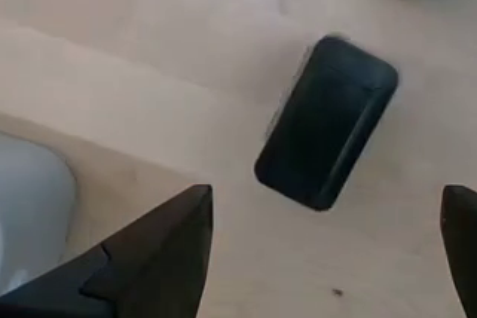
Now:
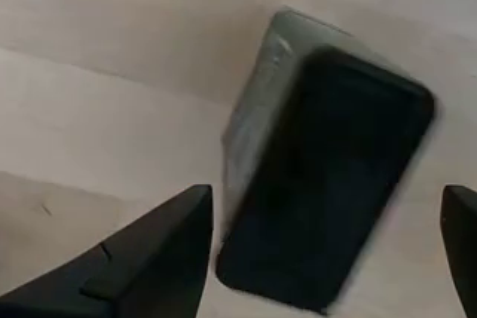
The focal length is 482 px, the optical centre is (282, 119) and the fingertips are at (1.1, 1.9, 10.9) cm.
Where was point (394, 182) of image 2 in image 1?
[366, 137]
